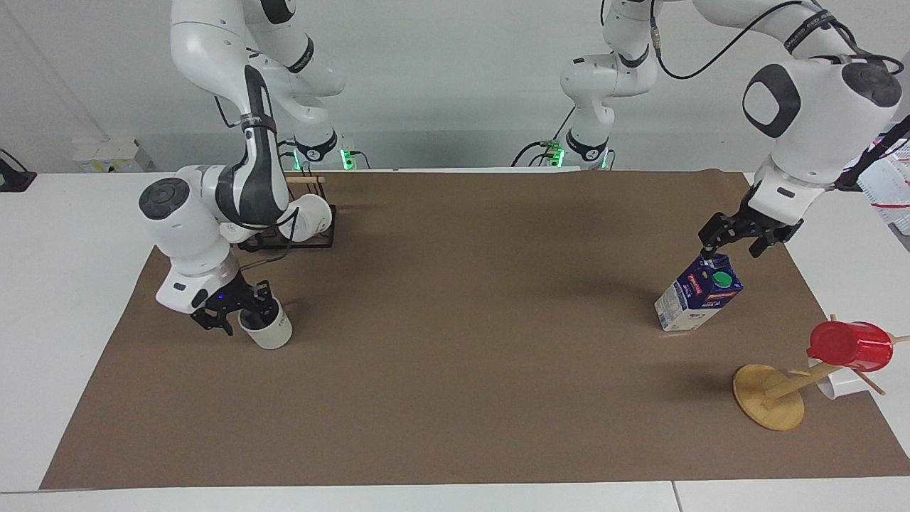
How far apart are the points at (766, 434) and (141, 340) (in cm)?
127.8
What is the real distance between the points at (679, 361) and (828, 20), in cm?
63.9
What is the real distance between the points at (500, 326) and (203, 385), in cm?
62.2
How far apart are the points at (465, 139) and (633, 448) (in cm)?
146.3
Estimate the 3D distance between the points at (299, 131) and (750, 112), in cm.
105.8
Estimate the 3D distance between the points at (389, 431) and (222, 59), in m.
0.700
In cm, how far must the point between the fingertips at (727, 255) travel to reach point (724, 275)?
5.4
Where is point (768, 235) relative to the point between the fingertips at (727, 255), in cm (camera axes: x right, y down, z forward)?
2.5, -3.3, -6.8
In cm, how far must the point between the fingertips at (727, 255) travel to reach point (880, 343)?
23.6
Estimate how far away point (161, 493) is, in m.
0.764
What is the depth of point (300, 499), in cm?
76.4
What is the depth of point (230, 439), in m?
0.817
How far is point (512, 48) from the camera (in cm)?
160.9
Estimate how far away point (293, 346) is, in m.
0.925
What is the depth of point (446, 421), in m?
0.843
